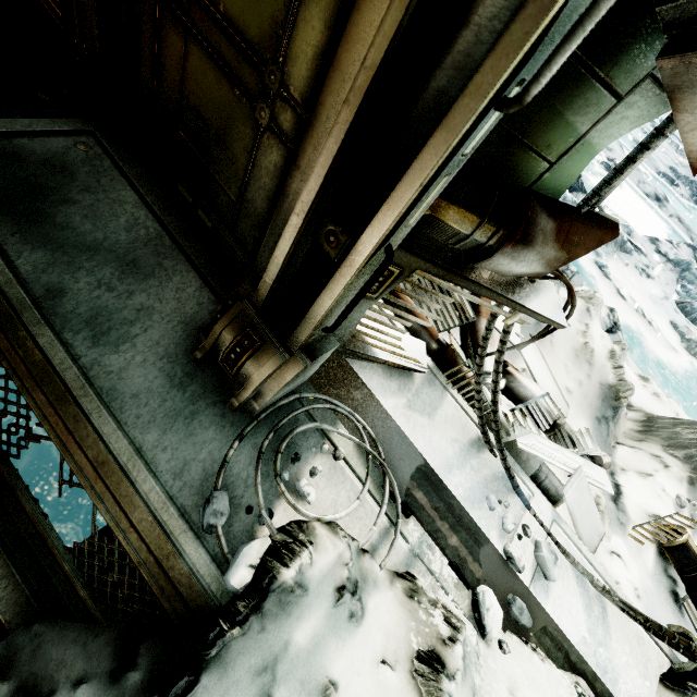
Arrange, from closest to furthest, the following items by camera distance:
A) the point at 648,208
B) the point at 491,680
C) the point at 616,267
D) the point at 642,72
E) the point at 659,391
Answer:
the point at 642,72, the point at 491,680, the point at 659,391, the point at 616,267, the point at 648,208

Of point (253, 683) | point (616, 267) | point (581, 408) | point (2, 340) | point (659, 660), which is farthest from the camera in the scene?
point (616, 267)

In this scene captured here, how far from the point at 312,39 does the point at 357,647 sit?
2113 mm

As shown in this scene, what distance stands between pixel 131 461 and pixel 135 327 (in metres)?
0.61

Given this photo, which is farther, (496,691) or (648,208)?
(648,208)

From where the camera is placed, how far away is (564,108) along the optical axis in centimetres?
112

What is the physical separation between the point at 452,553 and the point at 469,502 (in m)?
0.32

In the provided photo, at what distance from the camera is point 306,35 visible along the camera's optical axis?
3.61 feet

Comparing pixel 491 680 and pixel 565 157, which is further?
pixel 491 680

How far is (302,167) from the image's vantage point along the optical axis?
51.3 inches

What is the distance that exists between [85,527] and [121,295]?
2.97 meters

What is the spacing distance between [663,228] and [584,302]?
1605cm

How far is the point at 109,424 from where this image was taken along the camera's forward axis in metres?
1.40

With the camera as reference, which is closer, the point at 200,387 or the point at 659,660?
the point at 200,387

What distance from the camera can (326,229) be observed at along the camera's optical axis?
1.11 m

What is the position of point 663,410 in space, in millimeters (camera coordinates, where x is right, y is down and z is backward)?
(4827, 942, -5336)

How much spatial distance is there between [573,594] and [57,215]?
349 cm

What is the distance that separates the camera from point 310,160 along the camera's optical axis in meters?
1.26

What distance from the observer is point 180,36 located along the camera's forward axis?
146 centimetres

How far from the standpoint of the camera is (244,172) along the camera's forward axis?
1.56m

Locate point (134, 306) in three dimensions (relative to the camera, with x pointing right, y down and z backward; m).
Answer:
(-1.02, -0.20, -1.67)

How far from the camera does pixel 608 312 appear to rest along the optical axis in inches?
268

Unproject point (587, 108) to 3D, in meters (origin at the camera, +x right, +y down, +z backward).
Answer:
(0.76, -0.77, -1.11)
